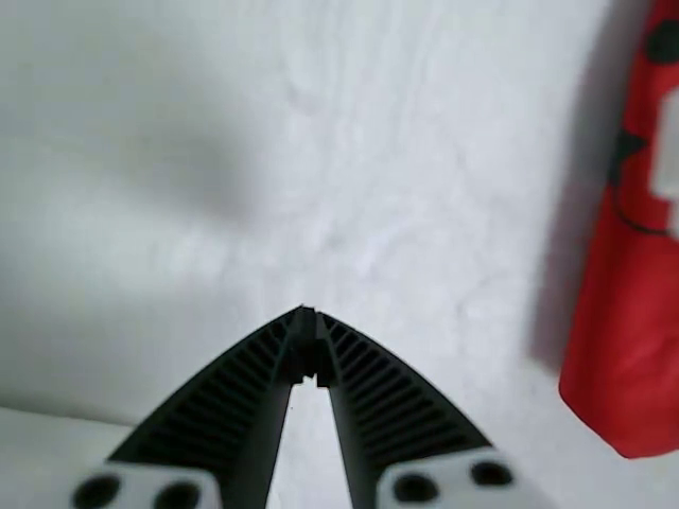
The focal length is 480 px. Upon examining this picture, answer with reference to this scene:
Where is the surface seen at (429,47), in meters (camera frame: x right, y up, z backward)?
(0.022, 0.051, -0.119)

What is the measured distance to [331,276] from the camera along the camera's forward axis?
14.8 cm

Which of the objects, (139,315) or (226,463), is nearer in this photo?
(226,463)

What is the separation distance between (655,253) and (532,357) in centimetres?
5.2

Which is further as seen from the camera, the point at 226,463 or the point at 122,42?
the point at 122,42

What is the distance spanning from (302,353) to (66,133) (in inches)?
3.37

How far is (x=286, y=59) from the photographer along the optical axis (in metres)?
0.120

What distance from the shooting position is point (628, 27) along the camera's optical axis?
0.386 ft

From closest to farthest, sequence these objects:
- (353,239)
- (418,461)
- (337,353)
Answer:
(418,461)
(337,353)
(353,239)

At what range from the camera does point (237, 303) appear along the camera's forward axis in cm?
15.2

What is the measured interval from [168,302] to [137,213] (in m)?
0.030

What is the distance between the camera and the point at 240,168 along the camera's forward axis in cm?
13.2

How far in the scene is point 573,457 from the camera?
186 mm

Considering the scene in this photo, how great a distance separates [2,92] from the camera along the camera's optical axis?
123 millimetres

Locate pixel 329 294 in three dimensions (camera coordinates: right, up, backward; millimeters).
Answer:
(-3, -13, -151)

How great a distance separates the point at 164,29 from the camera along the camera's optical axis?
117 mm

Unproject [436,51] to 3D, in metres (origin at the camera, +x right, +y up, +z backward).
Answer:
(0.024, 0.050, -0.120)

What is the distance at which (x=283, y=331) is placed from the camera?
0.398 ft

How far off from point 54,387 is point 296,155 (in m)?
0.119

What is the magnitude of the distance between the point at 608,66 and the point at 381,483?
4.48 inches

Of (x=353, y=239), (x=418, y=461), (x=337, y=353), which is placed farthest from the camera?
(x=353, y=239)

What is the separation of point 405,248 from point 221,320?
6.3cm
